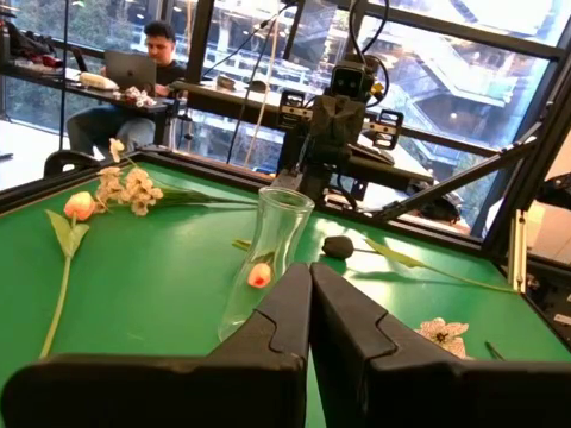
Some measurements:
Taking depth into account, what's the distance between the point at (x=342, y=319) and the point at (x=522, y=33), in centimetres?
Estimated: 347.8 cm.
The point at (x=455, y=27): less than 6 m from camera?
yes
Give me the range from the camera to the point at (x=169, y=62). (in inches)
About 105.2 in from the camera.
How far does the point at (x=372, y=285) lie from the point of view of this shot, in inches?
Close to 21.1 in.
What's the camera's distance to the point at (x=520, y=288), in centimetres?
Somewhere near 65.2 cm.
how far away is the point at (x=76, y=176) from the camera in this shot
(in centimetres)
The camera is 59.0 cm from the point at (x=76, y=176).
